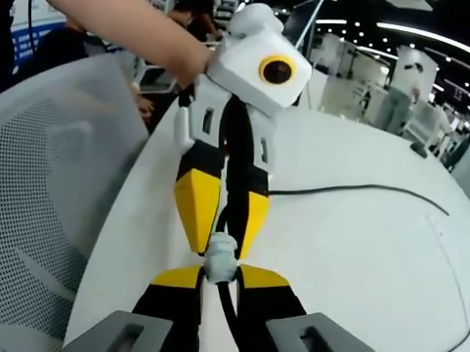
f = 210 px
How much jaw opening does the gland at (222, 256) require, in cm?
Approx. 1.7 centimeters.

